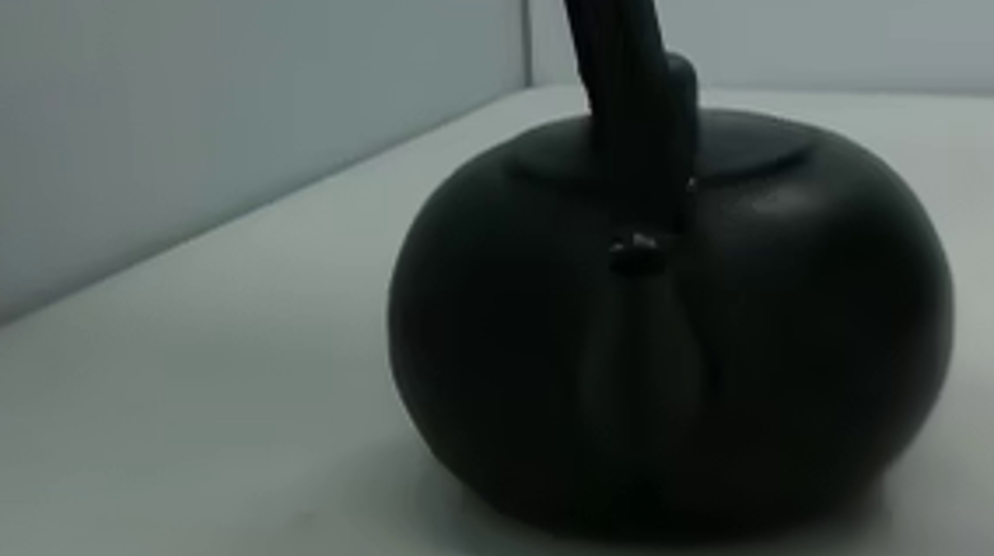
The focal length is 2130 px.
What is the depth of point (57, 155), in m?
0.74
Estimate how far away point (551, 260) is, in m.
0.47
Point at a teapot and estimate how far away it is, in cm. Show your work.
Pixel: (670, 319)
Edges: (428, 444), (781, 119)
Span in pixels = sqrt((781 - 428)**2 + (444 - 119)**2) = 480 px
Real span ~ 11.2 cm
Distance = focal length * real span / span in pixels = 2130 * 11.2 / 480 = 49.7 cm
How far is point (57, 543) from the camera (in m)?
0.54
